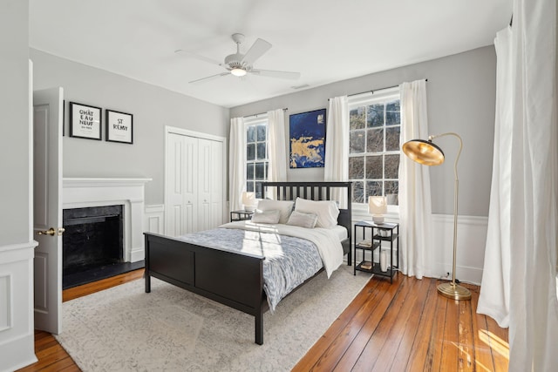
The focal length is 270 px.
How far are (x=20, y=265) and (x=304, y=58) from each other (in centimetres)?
351

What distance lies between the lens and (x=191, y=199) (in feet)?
16.7

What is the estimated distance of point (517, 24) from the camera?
112 centimetres

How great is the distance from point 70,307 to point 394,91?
15.4ft

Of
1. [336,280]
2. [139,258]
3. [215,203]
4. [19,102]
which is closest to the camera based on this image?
[19,102]

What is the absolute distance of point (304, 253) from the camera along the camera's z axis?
9.06 ft

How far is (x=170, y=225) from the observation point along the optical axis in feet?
15.5

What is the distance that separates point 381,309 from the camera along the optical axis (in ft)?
8.70

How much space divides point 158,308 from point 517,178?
2.96 meters

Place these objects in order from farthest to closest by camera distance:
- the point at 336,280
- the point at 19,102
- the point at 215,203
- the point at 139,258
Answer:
the point at 215,203, the point at 139,258, the point at 336,280, the point at 19,102

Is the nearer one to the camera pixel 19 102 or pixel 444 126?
pixel 19 102

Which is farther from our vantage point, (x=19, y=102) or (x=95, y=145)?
(x=95, y=145)

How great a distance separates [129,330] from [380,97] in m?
4.12

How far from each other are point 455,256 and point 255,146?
3853 mm

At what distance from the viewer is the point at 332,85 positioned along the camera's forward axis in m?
4.38

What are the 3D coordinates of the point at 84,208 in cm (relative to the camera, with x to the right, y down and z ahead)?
(-267, 31, 365)

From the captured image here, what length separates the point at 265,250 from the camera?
2.68 meters

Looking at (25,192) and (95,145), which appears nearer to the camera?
(25,192)

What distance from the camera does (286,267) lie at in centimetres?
244

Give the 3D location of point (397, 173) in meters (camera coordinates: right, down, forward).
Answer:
(1.72, -0.18, 3.87)

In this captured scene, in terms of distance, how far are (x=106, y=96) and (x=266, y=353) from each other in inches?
157

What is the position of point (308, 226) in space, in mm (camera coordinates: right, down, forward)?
(402, 551, 3656)

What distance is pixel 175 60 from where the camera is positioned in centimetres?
356
